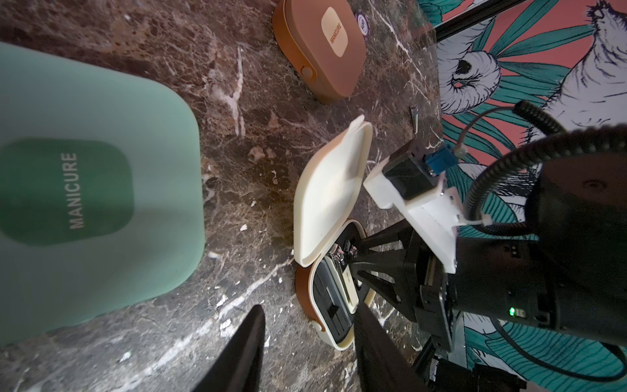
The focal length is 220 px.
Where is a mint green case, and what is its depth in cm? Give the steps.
Pixel: (103, 226)
Edges: (102, 68), (102, 313)
Apparent size = 313 - 68 = 245 px
Real size ≈ 10.4 cm
Depth = focal length × real size / apparent size = 220 × 10.4 / 245 = 9.3 cm
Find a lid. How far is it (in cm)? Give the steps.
Pixel: (314, 192)
Edges: (299, 264), (354, 120)
Apparent size = √((354 - 299)² + (264 - 120)²) = 154 px
Real size ≈ 11.0 cm
Depth = focal length × real size / apparent size = 220 × 11.0 / 154 = 15.7 cm
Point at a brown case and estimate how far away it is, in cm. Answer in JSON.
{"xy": [318, 36], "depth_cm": 21.4}
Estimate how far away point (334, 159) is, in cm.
14.8
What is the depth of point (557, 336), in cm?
52.8
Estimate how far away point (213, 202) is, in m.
0.16
